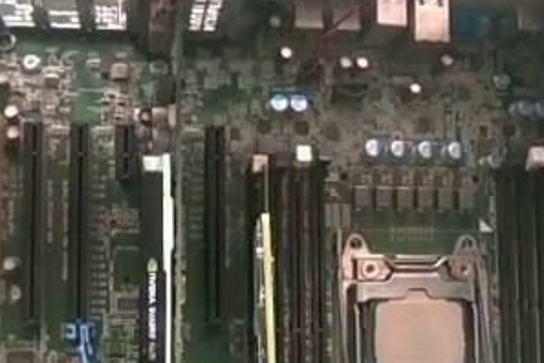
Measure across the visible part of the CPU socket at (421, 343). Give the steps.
True size: about 7.3 cm
Endpoints: (339, 343), (489, 343)
Size in pixels = 489 - 339 = 150 px
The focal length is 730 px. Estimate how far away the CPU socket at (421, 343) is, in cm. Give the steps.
Depth = focal length * true size / size in pixels = 730 * 7.3 / 150 = 35.5 cm
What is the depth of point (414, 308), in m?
0.340
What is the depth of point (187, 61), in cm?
34.3
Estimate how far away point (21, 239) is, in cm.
32.5
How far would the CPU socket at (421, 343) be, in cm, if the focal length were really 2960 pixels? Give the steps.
Depth = focal length * true size / size in pixels = 2960 * 7.3 / 150 = 144.1 cm
